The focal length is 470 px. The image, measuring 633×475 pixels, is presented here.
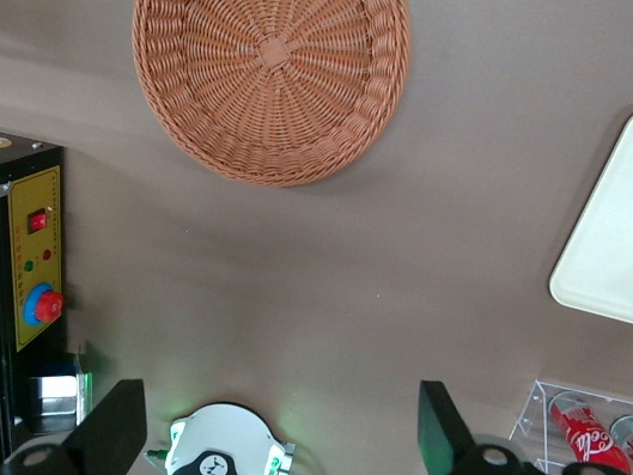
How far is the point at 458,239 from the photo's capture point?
595 mm

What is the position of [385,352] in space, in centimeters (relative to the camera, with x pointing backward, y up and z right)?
(-66.7, -16.5, 10.0)

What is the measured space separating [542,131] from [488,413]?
41.5 centimetres

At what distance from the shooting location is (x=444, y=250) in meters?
0.60

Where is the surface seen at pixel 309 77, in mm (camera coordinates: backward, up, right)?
(-531, 184, -8)

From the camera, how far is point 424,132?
0.55 m

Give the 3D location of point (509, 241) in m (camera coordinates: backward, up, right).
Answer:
(-0.588, -0.005, 0.246)

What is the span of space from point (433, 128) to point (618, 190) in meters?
0.23

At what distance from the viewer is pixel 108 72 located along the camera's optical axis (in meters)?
0.56

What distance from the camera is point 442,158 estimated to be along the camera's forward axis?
1.834 feet

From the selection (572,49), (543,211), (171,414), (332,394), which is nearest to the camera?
(572,49)

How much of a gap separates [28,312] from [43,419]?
18.8 centimetres

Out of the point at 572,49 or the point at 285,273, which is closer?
the point at 572,49

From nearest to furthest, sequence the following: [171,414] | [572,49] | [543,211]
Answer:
[572,49]
[543,211]
[171,414]

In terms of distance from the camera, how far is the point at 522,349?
643mm

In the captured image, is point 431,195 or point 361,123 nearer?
point 361,123

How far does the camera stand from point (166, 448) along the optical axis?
30.67 inches

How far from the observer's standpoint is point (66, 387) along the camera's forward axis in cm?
65.5

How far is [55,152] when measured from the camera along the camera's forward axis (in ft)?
1.93

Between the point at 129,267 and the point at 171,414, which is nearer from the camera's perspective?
the point at 129,267

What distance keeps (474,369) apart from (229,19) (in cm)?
55.9

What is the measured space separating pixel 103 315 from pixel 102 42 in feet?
1.25

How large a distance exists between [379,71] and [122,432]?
458mm
